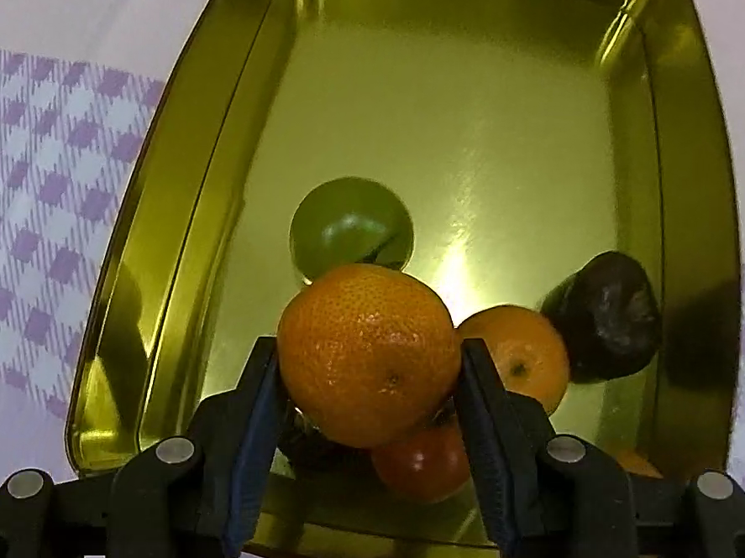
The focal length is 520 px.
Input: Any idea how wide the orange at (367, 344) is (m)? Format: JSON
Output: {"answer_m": 0.038}
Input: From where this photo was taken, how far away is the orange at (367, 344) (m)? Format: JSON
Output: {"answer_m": 0.100}
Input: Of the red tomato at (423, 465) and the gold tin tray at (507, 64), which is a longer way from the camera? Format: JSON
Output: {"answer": "gold tin tray"}
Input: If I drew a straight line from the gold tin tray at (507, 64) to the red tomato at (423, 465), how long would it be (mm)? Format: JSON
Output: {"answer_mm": 159}
